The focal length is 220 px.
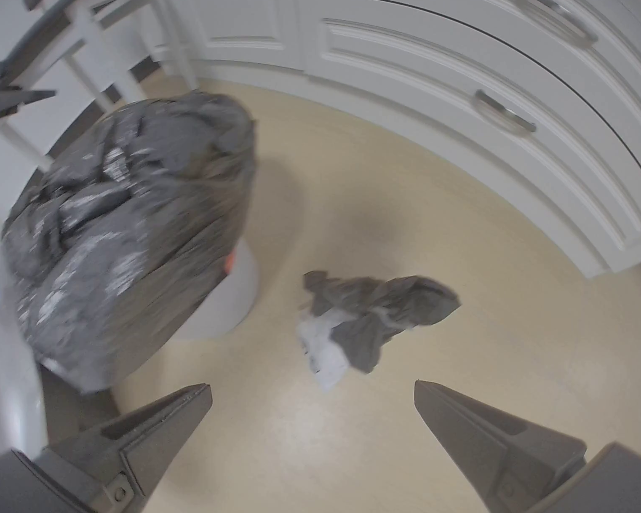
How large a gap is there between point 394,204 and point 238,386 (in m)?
0.398

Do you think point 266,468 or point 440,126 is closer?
point 266,468

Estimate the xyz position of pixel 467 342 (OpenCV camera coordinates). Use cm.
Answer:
(23.4, 12.9, 28.9)

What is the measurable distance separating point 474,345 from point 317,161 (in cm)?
43.0

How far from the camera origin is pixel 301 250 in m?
0.351

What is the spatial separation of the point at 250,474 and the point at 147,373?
245 millimetres

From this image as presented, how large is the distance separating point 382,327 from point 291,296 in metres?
0.194

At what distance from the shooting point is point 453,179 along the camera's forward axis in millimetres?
397

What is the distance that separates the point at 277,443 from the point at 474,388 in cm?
31.6

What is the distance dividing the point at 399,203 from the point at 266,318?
299 millimetres

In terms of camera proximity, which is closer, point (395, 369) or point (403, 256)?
point (395, 369)

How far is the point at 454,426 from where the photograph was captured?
0.183ft

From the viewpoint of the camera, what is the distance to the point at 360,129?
451mm

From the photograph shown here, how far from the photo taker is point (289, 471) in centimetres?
23.0

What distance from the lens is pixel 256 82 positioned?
52.7 cm

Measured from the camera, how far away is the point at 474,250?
342mm

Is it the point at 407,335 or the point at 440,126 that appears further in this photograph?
the point at 440,126

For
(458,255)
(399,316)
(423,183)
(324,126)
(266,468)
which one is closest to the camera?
(399,316)

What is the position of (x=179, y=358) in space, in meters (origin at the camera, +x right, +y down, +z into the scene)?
(-0.231, 0.163, 0.289)

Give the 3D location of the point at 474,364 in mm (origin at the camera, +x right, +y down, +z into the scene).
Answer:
(245, 163, 276)

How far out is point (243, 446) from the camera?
24.3 cm

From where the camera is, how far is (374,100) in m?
0.401

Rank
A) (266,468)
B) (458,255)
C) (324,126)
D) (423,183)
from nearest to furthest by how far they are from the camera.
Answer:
(266,468) < (458,255) < (423,183) < (324,126)
